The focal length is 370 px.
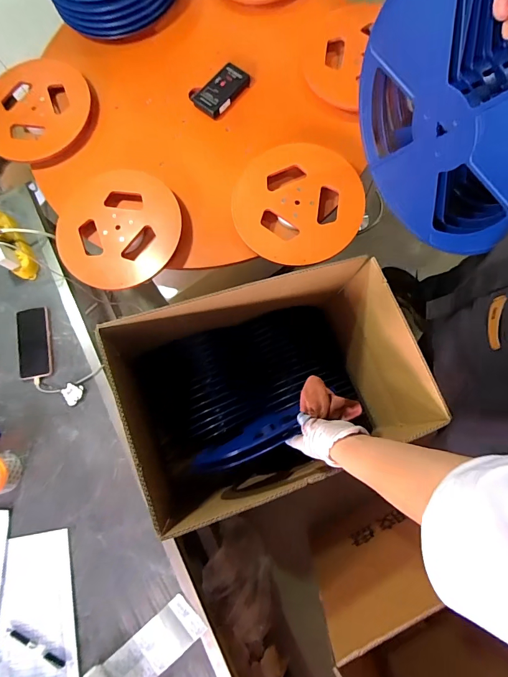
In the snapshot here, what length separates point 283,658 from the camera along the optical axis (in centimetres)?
97.7

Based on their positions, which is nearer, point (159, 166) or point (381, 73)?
point (381, 73)

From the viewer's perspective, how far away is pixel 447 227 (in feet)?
1.765

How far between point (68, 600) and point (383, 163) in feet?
3.174

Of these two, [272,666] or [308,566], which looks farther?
[308,566]

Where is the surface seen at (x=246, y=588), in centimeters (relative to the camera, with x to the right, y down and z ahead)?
(-2.1, 68.8, 100.7)

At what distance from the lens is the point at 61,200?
803mm

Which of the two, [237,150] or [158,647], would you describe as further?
[237,150]

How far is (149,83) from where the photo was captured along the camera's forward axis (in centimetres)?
85.0

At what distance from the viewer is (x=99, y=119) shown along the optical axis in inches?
33.12

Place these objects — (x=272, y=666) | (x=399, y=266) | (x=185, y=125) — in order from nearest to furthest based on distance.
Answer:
(x=185, y=125), (x=272, y=666), (x=399, y=266)

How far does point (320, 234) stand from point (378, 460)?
472 mm

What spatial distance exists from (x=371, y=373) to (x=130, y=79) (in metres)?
0.911

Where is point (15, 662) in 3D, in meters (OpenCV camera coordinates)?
(-0.443, 0.602, 0.681)

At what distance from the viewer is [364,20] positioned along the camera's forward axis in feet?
2.649

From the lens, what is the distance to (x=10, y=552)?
72.8 centimetres

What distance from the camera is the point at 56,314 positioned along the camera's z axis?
825 millimetres

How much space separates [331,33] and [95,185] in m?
0.628

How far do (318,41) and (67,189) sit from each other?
0.656 m

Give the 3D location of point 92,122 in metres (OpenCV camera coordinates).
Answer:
(-0.370, -0.495, 0.840)

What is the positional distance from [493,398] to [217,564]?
34.70 inches

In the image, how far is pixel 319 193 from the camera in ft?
2.502

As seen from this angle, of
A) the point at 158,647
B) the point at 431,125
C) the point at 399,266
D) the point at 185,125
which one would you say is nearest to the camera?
the point at 431,125
